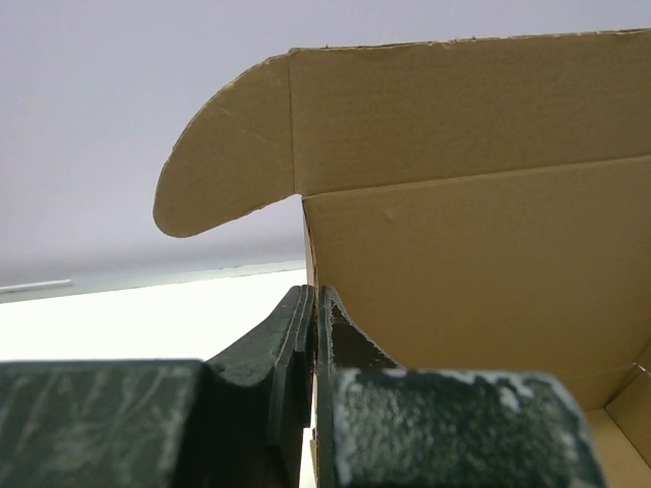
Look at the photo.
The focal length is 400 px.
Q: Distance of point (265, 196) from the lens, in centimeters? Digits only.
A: 14.6
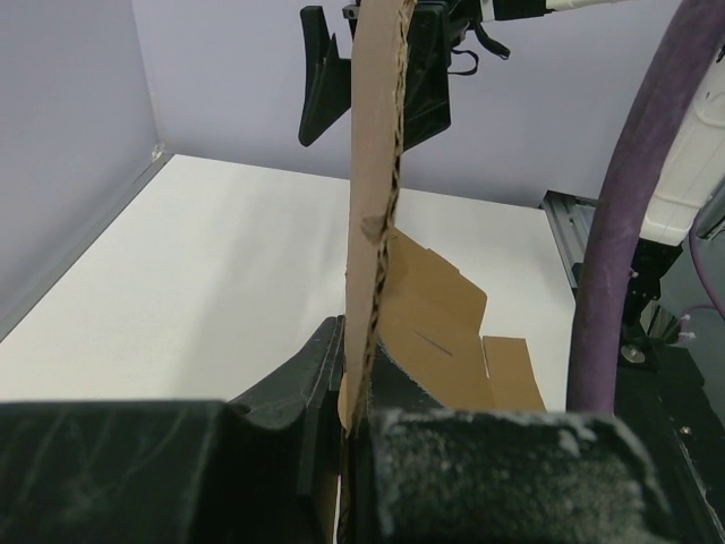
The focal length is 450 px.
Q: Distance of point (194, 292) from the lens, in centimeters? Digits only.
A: 57.6
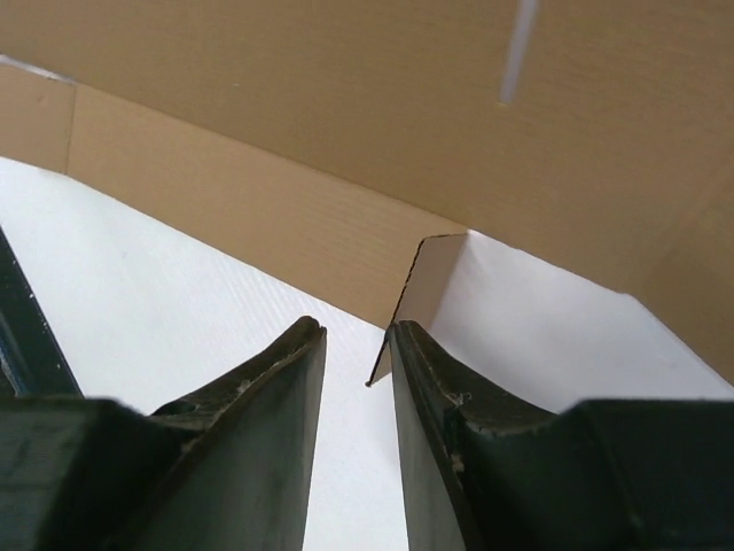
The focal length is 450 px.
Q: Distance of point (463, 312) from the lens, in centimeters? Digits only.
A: 19.8
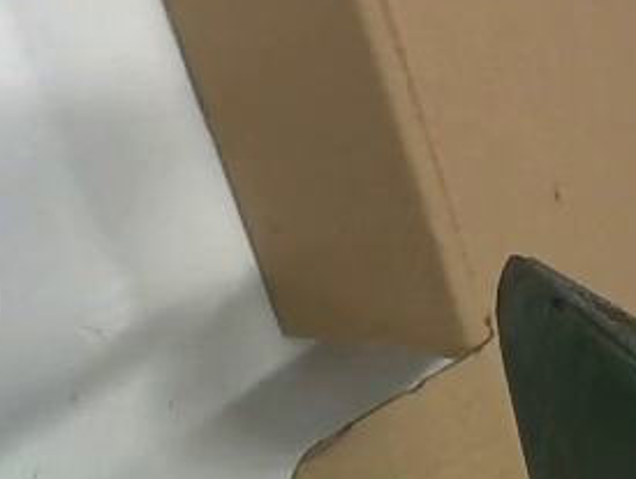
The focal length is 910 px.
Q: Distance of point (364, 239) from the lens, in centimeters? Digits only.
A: 20.6
